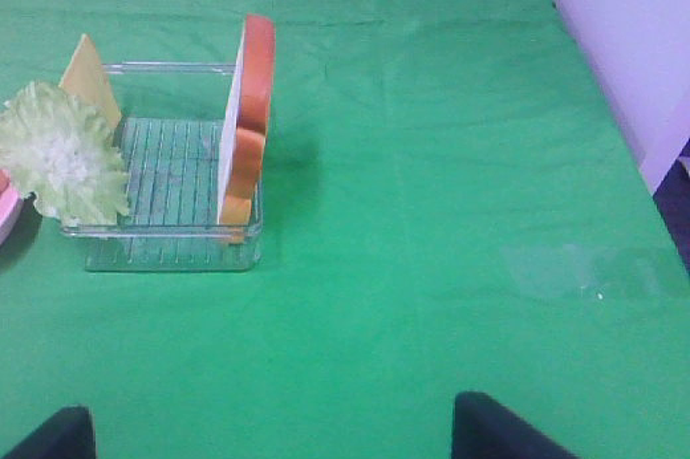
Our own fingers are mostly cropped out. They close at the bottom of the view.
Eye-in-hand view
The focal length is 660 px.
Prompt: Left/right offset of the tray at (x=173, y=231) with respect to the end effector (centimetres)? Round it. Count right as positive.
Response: -5

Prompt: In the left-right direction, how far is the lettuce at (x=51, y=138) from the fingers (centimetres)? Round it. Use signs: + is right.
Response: -14

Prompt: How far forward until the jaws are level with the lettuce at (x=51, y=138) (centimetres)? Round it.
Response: 35

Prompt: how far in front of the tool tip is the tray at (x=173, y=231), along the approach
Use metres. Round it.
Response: 0.32

